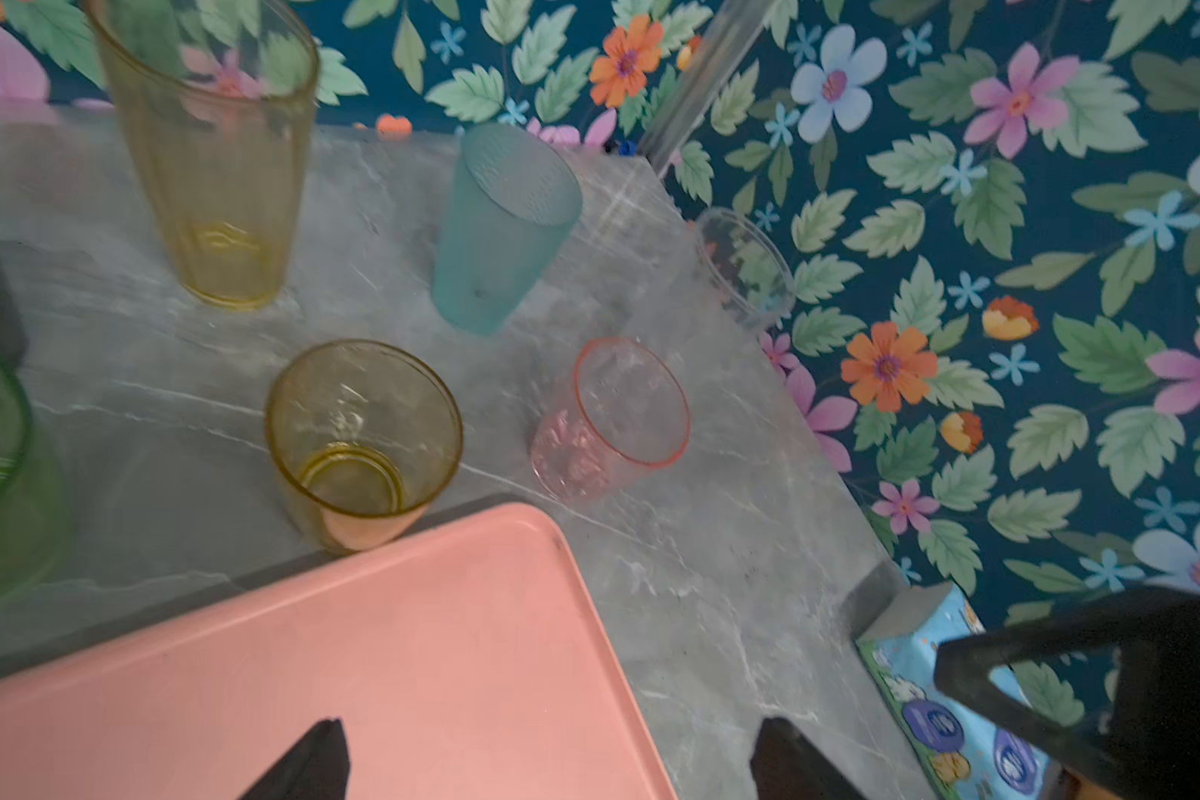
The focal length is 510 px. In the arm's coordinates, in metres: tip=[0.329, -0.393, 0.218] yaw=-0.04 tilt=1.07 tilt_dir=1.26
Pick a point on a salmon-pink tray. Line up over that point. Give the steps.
Salmon-pink tray: at (38, 789)
Spot straight below the gripper: (370, 774)
Gap right in the image ≈ -0.125 m
Gap up in the image ≈ -0.005 m
Image right, in the arm's axes = (cos(yaw), sin(yaw)) = (cos(-0.04), sin(-0.04)) = (0.999, -0.040)
Image up, in the arm's axes = (-sin(yaw), cos(yaw)) = (0.040, 0.999)
Move = gap right × image right + gap up × image up = -0.125 × (0.999, -0.040) + (-0.005) × (0.040, 0.999) = (-0.125, 0.000) m
Goal = tip + move = (0.329, -0.393) + (-0.125, 0.000) = (0.204, -0.393) m
Length of the move = √((-0.125)² + 0.000²) = 0.125 m
Lined up before moving (within 0.02 m)? 0.125 ≥ 0.02, so no
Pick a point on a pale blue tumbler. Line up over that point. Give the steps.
Pale blue tumbler: at (488, 221)
Spot straight below the gripper: (370, 774)
Gap right in the image ≈ 0.003 m
Gap up in the image ≈ 0.260 m
Image right, in the arm's axes = (cos(yaw), sin(yaw)) = (cos(-0.04), sin(-0.04)) = (0.999, -0.040)
Image up, in the arm's axes = (-sin(yaw), cos(yaw)) = (0.040, 0.999)
Move = gap right × image right + gap up × image up = 0.003 × (0.999, -0.040) + 0.260 × (0.040, 0.999) = (0.013, 0.260) m
Goal = tip + move = (0.329, -0.393) + (0.013, 0.260) = (0.342, -0.133) m
Length of the move = √(0.013² + 0.260²) = 0.260 m
Lined up before moving (within 0.02 m)? 0.260 ≥ 0.02, so no
